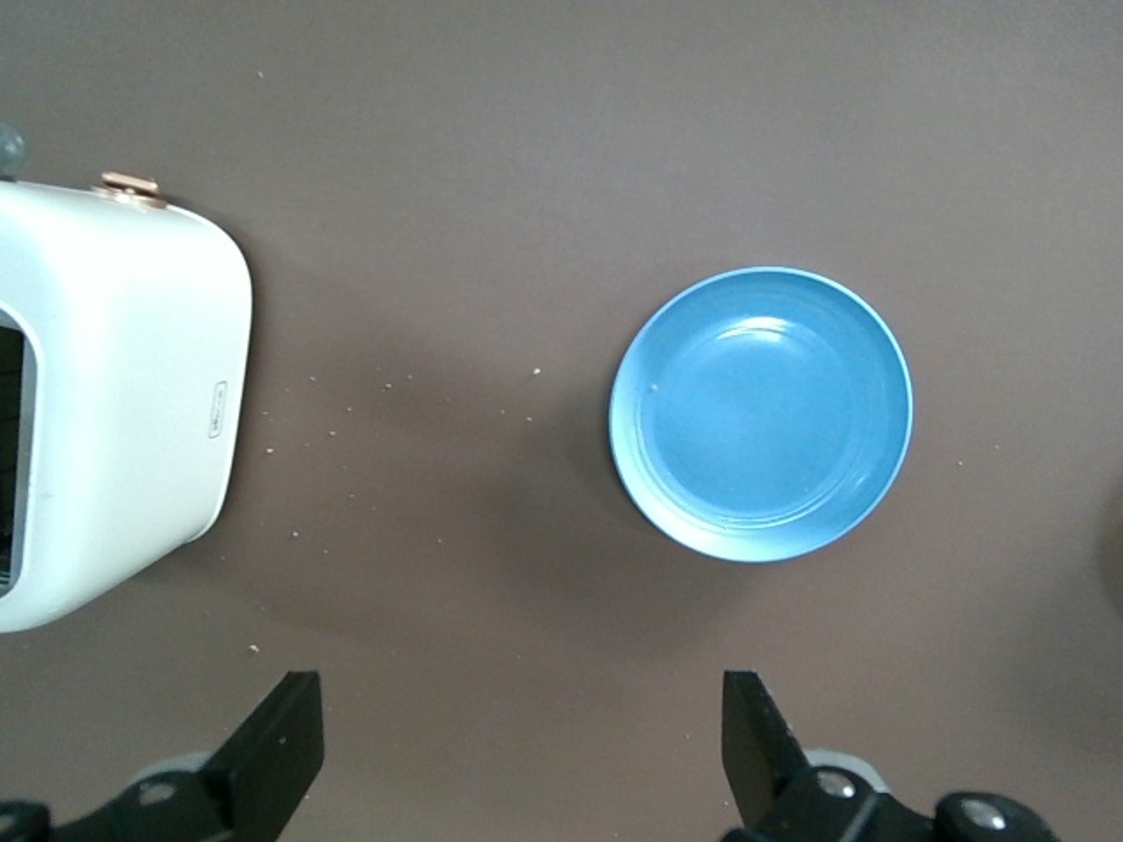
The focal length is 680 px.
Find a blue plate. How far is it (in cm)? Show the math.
Position in the image: (762, 411)
Edges: (609, 413), (911, 413)
Apparent size = 911 - 609 = 302 px
Actual size: about 19.6 cm
Distance from the camera = focal length * actual size / apparent size = 680 * 19.6 / 302 = 44.1 cm
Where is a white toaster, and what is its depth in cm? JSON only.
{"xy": [123, 288], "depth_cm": 32.6}
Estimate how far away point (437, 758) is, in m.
0.533
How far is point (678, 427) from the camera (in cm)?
46.6
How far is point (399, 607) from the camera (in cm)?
50.6
